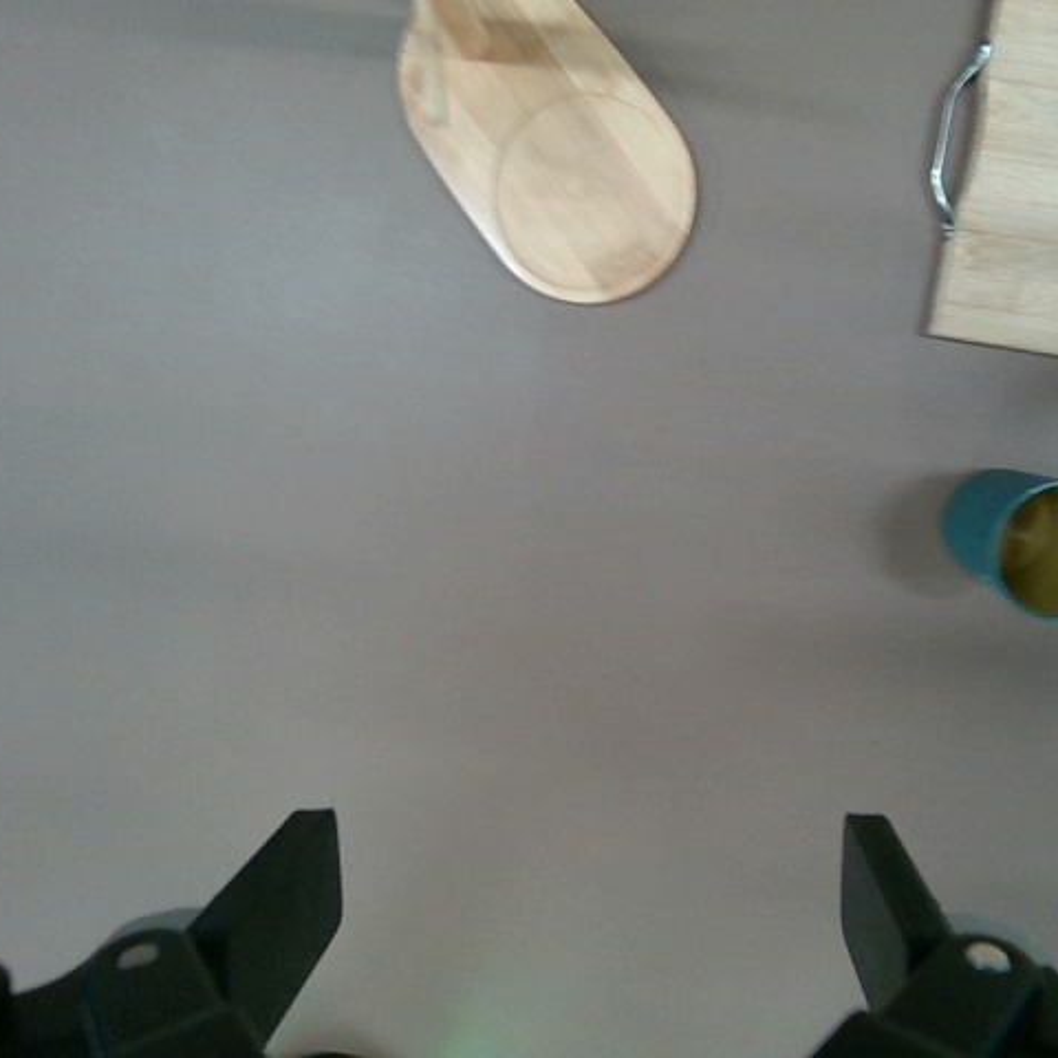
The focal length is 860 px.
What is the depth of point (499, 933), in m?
0.655
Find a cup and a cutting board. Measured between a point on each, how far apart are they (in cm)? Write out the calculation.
Cup: pixel (1041, 538), depth ≈ 56.8 cm
Cutting board: pixel (536, 122), depth ≈ 53.7 cm
Offset across the image ≈ 42.4 cm
Depth offset = 56.8 - 53.7 = 3.1 cm
Total distance = sqrt(offset across the image^2 + depth offset^2) = sqrt(42.4^2 + 3.1^2) = 42.5 cm
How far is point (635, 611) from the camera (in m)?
0.604
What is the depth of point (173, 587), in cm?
61.2
